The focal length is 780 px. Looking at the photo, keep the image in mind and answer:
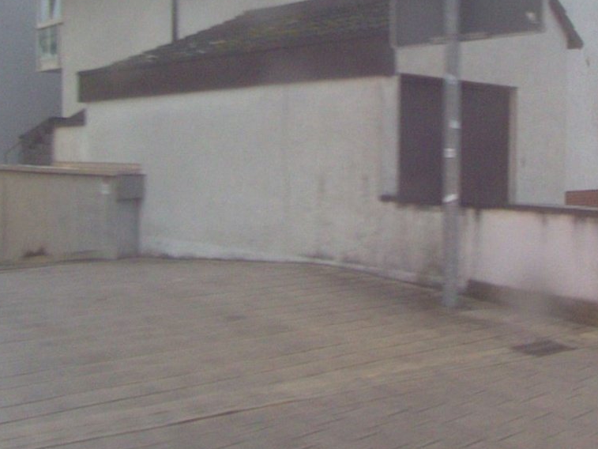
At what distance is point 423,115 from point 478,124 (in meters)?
1.19

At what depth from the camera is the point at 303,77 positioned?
923 cm

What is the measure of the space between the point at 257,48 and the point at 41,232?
5908mm

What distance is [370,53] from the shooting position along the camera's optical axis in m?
8.41

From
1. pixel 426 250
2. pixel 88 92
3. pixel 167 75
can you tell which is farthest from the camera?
pixel 88 92

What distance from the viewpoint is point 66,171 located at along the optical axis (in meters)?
12.7

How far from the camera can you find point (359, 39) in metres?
8.52

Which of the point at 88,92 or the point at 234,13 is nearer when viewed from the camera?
the point at 88,92

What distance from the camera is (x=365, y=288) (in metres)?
7.84

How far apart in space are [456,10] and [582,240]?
2280mm

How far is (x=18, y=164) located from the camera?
13.9 m

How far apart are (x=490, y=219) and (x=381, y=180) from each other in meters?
1.41

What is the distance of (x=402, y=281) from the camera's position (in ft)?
27.1

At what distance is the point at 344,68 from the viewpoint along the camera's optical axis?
8.70 meters

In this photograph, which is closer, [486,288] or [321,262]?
[486,288]

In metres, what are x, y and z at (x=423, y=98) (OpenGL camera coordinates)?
(1.46, 1.42, -9.03)

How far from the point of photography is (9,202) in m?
14.5

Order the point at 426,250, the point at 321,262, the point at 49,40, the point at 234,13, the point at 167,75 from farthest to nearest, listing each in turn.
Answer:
the point at 49,40 → the point at 234,13 → the point at 167,75 → the point at 321,262 → the point at 426,250

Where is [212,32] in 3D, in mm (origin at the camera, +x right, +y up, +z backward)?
(-1458, 3092, -12987)

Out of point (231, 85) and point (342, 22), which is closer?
point (342, 22)

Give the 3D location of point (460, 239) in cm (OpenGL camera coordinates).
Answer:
(161, -13, -780)

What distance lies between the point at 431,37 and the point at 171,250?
5.36m

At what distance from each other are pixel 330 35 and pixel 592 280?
12.6 ft
